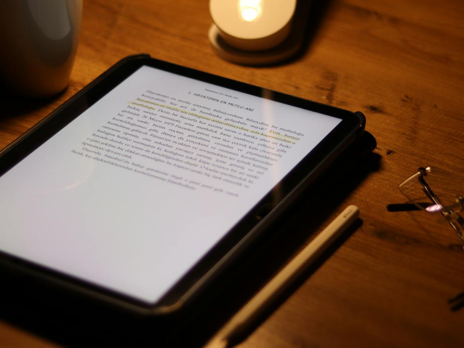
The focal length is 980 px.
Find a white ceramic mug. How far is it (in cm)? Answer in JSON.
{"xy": [27, 8], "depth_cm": 67.9}
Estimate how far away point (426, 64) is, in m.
0.796
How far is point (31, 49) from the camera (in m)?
0.701
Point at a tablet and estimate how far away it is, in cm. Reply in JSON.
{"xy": [141, 184], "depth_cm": 63.1}
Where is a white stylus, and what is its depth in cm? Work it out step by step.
Location: (282, 280)
Opposite edges: (205, 347), (357, 206)
Size in pixels = √((357 - 205)² + (347 - 206)²) = 207 px
Physical size ≈ 12.4 cm
Depth = focal length · physical size / size in pixels = 980 · 12.4 / 207 = 58.7 cm
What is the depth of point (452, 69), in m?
0.791
